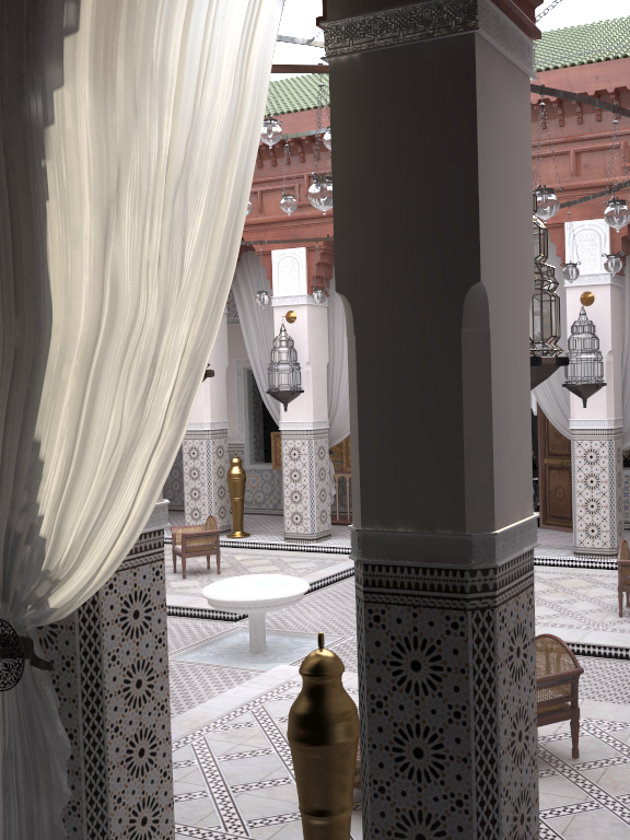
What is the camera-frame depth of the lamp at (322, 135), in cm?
240.3
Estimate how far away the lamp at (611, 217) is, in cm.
407.8
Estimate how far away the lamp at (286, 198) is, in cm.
446.5
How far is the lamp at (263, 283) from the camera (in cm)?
528.6
